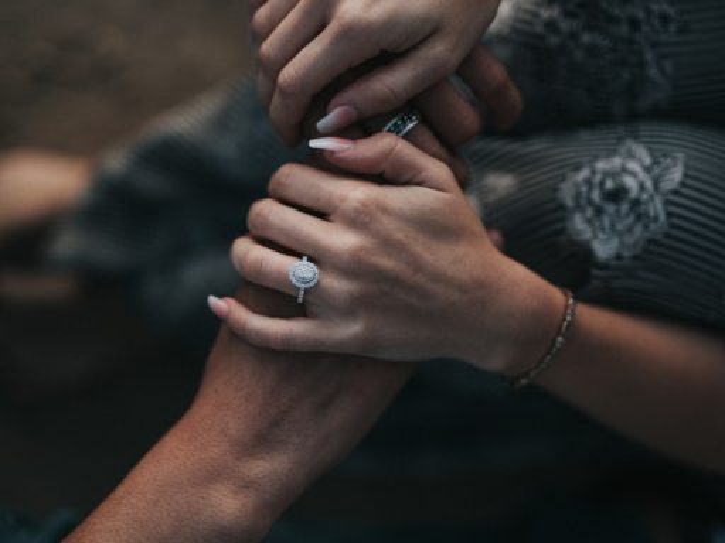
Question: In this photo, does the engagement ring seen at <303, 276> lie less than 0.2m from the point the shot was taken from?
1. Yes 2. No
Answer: 2.

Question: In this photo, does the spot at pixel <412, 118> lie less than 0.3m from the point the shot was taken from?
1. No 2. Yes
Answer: 1.

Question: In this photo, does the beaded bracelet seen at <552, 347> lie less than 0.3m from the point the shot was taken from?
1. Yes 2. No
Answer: 2.

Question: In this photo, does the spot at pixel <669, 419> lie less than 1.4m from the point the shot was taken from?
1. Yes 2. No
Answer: 1.

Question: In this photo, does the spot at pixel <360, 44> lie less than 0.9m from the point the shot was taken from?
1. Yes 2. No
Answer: 1.

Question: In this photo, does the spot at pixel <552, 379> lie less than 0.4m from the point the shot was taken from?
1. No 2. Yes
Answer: 1.

